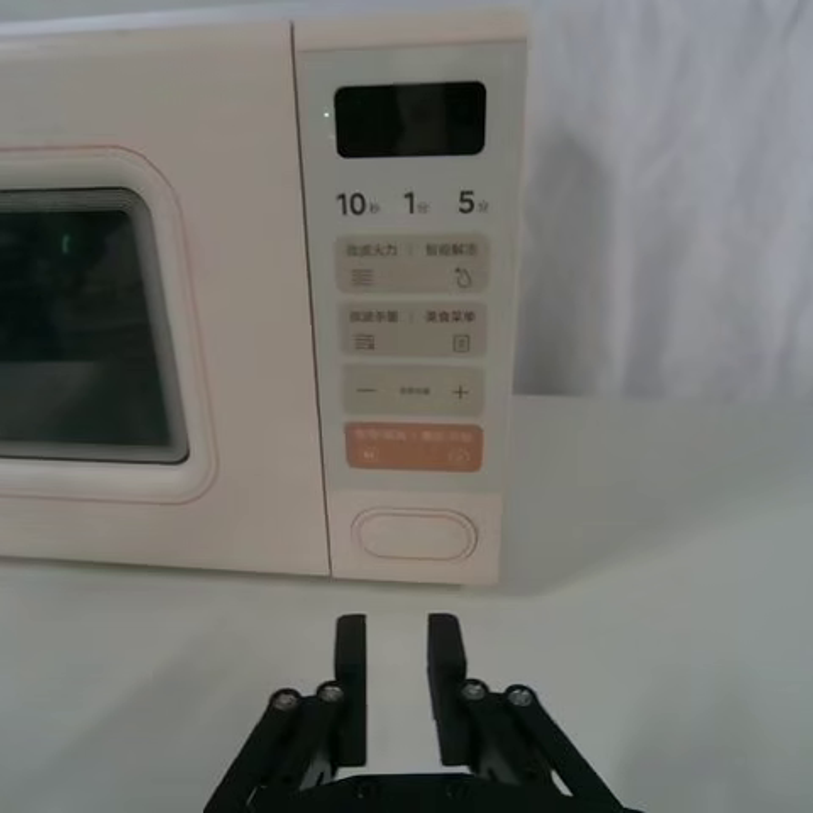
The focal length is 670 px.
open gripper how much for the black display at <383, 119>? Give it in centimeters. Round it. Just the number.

2

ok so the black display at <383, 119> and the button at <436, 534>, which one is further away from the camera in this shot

button

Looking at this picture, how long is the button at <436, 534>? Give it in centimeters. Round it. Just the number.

6

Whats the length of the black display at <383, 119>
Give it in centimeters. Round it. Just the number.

5

